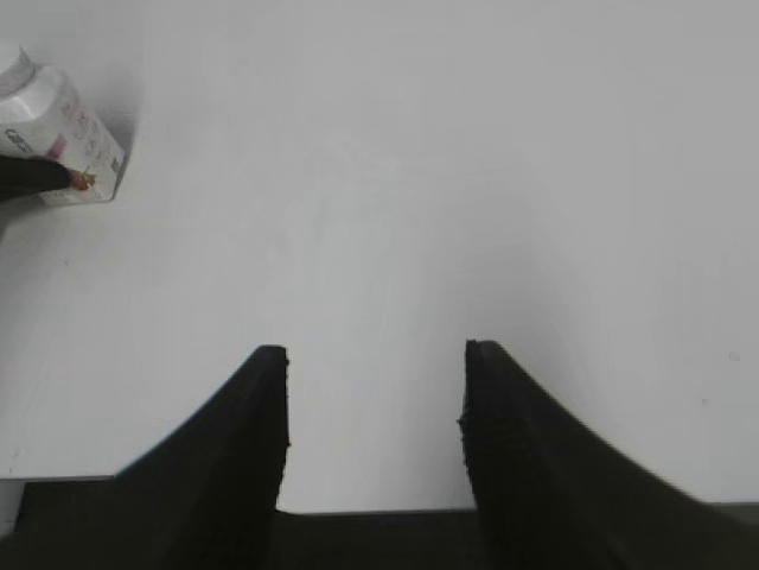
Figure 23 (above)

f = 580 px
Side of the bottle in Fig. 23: left.
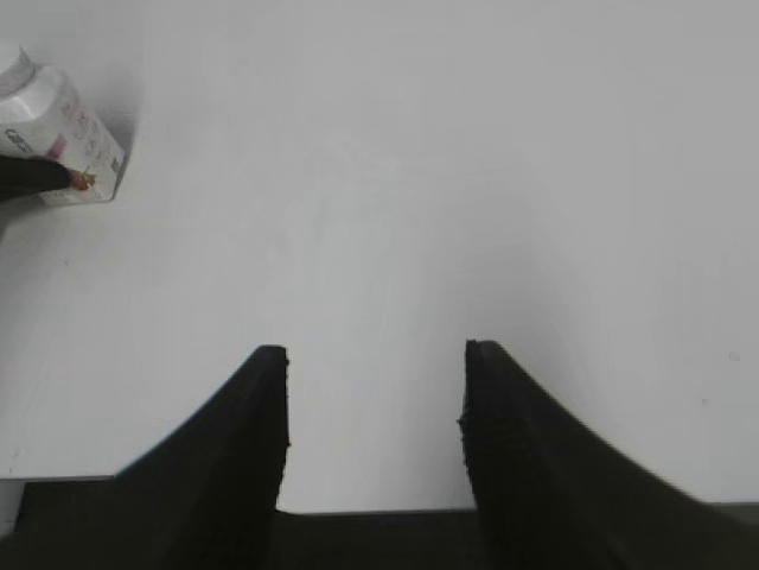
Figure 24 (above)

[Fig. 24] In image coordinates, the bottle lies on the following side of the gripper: left.
